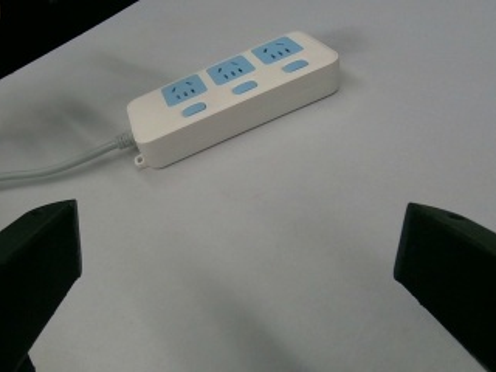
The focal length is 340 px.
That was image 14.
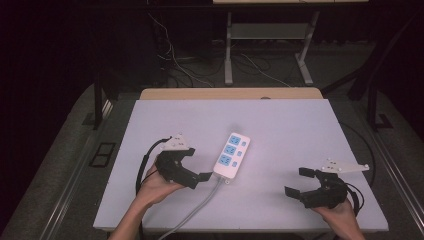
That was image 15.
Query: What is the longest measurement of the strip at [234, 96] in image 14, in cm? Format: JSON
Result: {"result_cm": 16}
